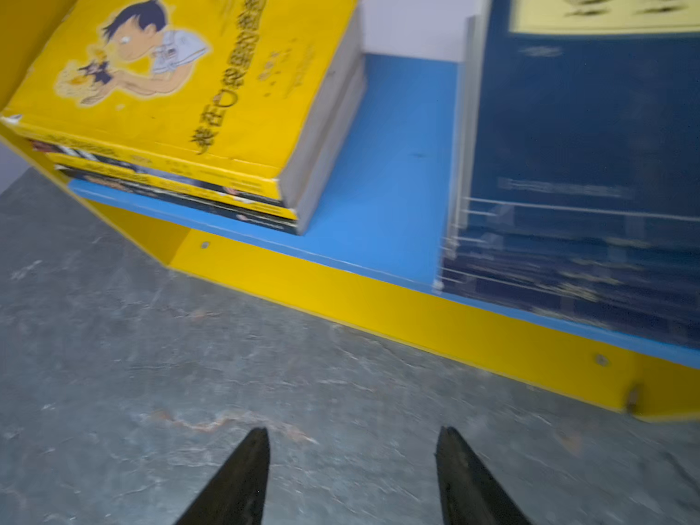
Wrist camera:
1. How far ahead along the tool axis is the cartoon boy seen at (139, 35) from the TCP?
19.1 cm
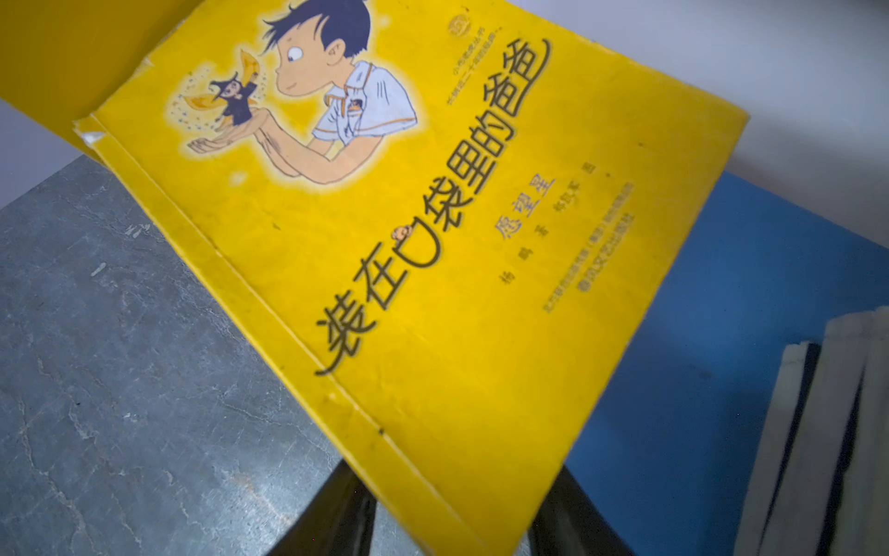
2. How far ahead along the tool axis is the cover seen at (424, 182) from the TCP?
3.3 cm
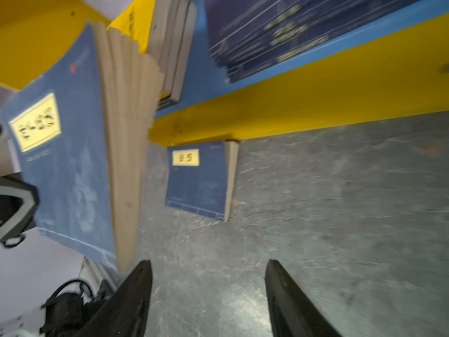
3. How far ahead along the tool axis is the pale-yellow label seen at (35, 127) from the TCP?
10.9 cm
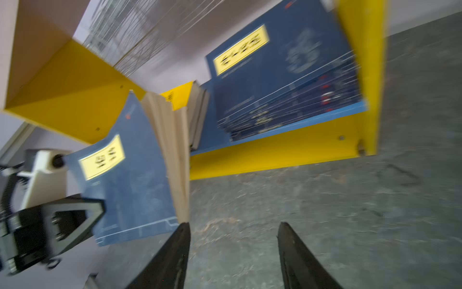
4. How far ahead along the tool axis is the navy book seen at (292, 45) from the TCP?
17.2 cm
